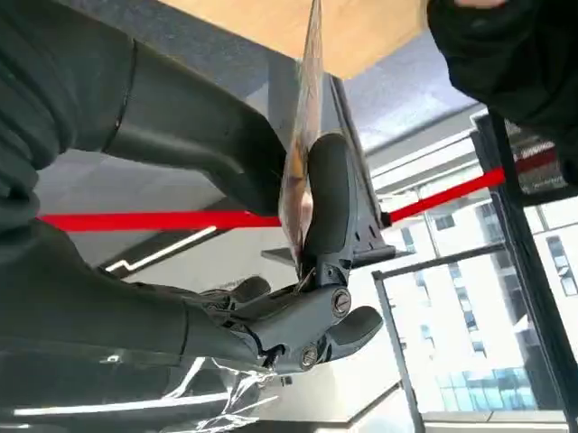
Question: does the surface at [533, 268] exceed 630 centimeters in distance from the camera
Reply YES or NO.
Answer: NO

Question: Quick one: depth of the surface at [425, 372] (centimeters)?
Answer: 360.1

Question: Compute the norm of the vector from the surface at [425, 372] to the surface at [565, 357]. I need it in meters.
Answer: 1.273

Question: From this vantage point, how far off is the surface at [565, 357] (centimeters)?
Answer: 262.1

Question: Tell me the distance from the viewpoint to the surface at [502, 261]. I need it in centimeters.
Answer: 318.4

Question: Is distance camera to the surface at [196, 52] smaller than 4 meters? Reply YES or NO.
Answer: YES

